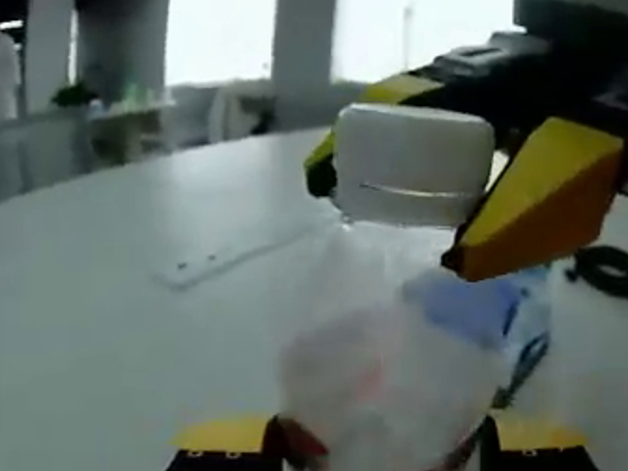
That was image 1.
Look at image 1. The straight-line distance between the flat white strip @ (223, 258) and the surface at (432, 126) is 373 mm.
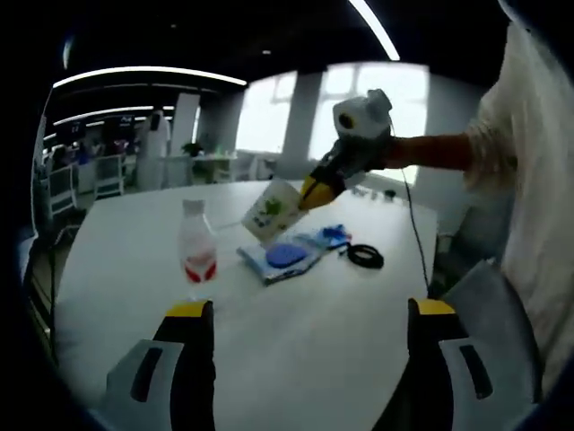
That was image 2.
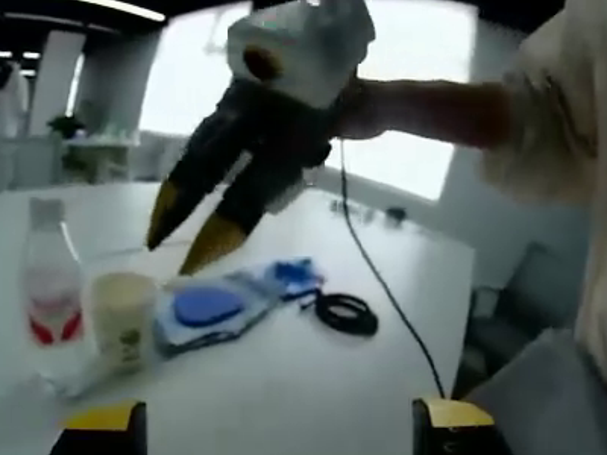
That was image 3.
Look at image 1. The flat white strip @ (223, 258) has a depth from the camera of 417 mm.
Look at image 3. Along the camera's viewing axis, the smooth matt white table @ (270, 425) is 256 mm out.
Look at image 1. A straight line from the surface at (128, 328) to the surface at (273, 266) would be 160 mm long.
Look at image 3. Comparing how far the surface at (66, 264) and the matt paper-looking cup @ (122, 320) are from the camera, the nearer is the surface at (66, 264).
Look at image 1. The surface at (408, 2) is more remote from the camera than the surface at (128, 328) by 2045 mm.
